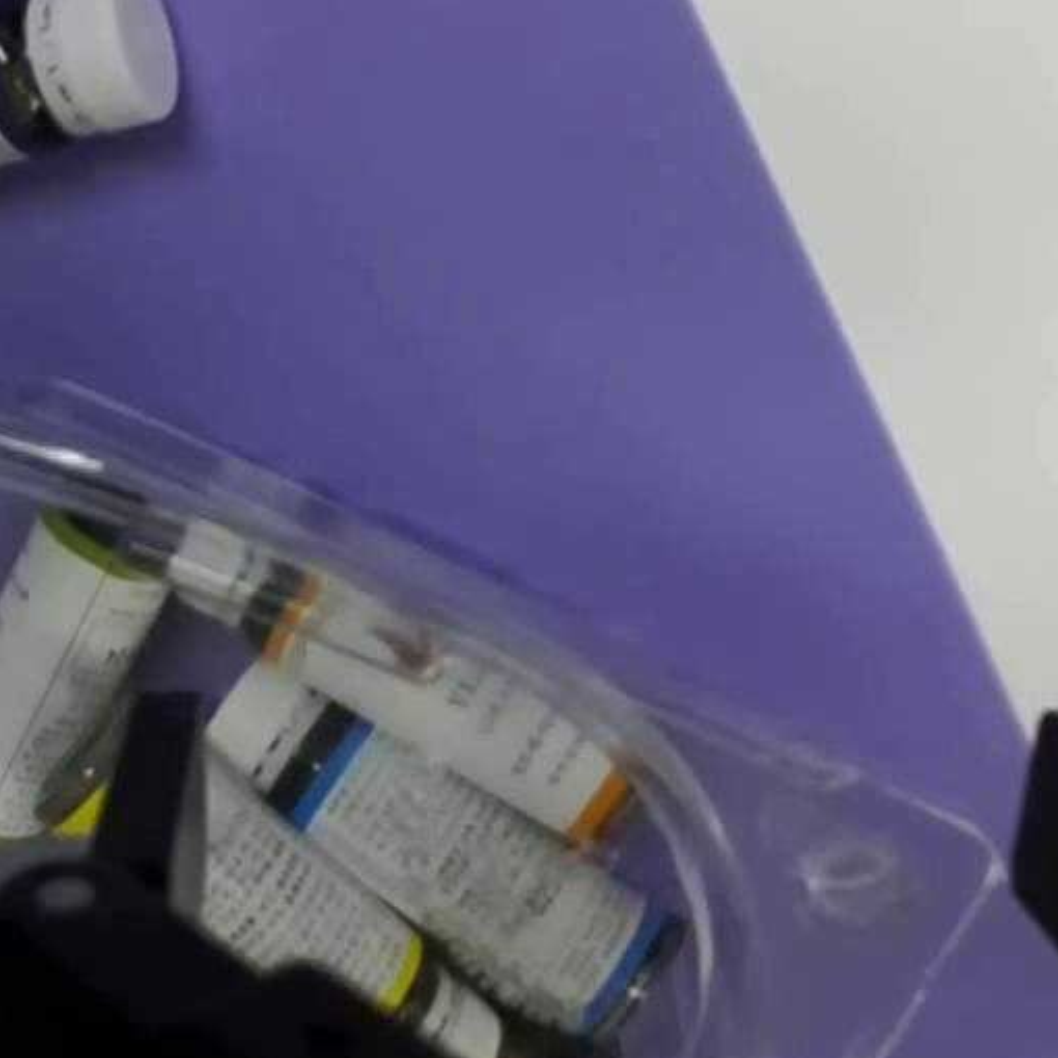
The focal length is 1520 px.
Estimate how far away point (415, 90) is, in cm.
22.5
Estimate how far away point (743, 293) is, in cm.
22.1
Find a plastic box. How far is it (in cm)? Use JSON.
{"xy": [830, 878], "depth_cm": 17.6}
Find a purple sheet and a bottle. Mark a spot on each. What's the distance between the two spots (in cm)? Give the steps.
Purple sheet: pixel (434, 270), depth ~ 23.2 cm
Bottle: pixel (563, 944), depth ~ 23.4 cm
Gap in the image plane ~ 10.5 cm
Depth gap = 23.4 - 23.2 = 0.2 cm
Straight-line distance = sqrt(gap in the image plane**2 + depth gap**2) = sqrt(10.5**2 + 0.2**2) = 10.5 cm
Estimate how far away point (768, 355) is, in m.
0.222
